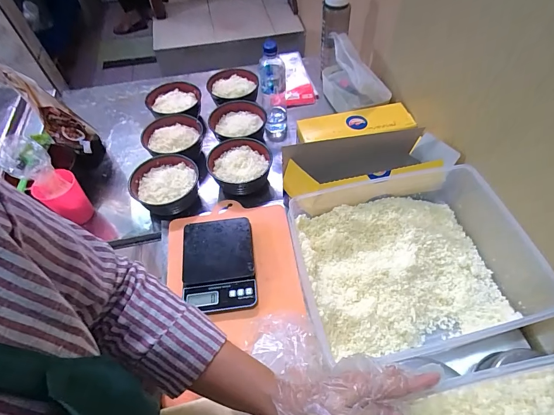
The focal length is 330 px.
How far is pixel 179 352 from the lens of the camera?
1.105 feet

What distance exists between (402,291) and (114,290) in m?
0.436

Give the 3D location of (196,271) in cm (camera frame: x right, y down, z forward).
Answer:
(-14.3, 11.5, 60.2)

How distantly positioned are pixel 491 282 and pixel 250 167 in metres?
0.524

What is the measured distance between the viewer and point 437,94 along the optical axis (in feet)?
2.685

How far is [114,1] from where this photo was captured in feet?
7.463

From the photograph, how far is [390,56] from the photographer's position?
88.2 cm

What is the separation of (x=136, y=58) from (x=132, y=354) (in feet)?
7.508

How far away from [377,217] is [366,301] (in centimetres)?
16.1

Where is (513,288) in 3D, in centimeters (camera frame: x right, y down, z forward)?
(40.4, 13.8, 54.5)

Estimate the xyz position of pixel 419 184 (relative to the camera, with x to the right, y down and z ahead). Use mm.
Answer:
(277, -44, 628)

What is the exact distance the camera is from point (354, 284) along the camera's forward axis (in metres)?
0.562

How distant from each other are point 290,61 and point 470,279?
790 millimetres

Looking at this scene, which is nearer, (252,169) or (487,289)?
(487,289)

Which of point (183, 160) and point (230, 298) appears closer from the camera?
point (230, 298)

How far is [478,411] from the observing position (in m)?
0.360

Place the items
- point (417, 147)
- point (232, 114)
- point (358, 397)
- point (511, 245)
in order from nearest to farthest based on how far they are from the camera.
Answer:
1. point (358, 397)
2. point (511, 245)
3. point (417, 147)
4. point (232, 114)

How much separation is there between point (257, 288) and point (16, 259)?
1.408ft

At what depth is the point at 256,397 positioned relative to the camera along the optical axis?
0.323 m

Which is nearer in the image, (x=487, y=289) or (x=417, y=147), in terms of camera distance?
(x=487, y=289)

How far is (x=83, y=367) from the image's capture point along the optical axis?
9.69 inches

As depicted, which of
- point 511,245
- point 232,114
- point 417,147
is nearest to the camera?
point 511,245

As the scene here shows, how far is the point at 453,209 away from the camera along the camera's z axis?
66.6cm
